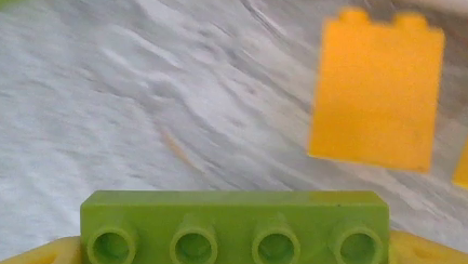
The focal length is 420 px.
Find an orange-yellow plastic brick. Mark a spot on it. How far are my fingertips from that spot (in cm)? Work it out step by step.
Where the fingertips would meet: pixel (233, 258), depth ≈ 9.3 cm
Orange-yellow plastic brick: pixel (376, 95), depth ≈ 11.3 cm
Forward = object depth - fingertip depth = 11.3 - 9.3 = 2.0 cm
Right of the fingertips ≈ 3.9 cm
Down from the fingertips ≈ -3.6 cm
Distance = √(forward² + right² + down²) = √(2.0² + 3.9² + (-3.6)²) = 5.7 cm
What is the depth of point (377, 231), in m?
0.08
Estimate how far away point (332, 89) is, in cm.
11.6
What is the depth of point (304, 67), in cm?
14.8
